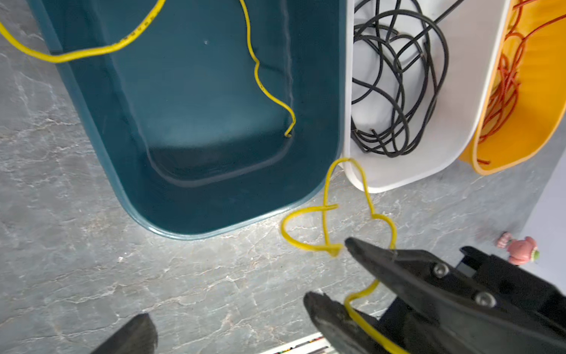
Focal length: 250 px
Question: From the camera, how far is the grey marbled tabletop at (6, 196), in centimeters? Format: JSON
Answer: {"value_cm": 18.3}

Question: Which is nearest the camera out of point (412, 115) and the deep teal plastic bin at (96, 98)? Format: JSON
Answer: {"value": "deep teal plastic bin at (96, 98)"}

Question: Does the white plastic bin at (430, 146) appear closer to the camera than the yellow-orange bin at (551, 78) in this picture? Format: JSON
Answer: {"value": true}

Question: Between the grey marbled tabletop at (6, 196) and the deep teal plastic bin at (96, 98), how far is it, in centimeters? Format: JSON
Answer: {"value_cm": 11.9}

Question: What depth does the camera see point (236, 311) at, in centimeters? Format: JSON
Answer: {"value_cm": 32.0}

